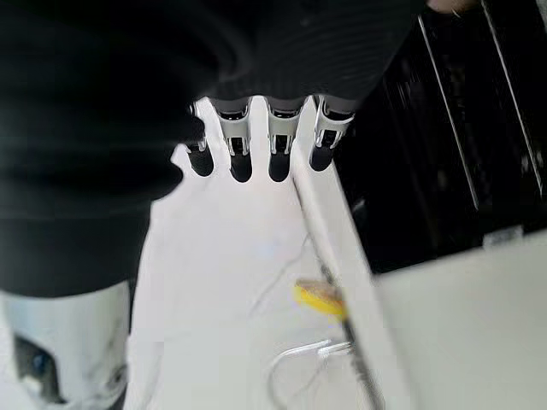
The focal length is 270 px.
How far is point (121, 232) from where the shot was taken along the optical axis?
2.48 inches

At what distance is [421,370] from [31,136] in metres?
0.550

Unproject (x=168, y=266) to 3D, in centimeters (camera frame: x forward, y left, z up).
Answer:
(76.6, 25.9, -13.4)

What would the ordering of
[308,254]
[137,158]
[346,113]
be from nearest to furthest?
1. [137,158]
2. [346,113]
3. [308,254]

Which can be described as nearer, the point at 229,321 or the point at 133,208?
the point at 133,208

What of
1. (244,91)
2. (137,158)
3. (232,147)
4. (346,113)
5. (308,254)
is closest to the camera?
(137,158)

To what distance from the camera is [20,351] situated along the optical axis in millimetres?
68

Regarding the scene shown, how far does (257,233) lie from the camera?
2.453 ft

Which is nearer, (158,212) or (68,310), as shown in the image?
(68,310)

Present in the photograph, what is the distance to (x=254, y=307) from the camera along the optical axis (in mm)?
743

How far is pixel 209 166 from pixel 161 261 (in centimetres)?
67.2

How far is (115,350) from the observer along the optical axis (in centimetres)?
8.0

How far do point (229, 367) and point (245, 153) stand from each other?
740mm

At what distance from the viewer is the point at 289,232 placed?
29.09 inches

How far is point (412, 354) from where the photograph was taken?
0.433 m

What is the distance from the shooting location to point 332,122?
12.7 centimetres

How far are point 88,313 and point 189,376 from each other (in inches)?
31.82

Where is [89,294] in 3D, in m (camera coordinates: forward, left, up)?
(0.068, 0.043, -0.019)

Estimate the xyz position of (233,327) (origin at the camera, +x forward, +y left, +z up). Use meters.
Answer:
(0.746, 0.073, -0.300)

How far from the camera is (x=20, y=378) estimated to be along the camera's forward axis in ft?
0.237
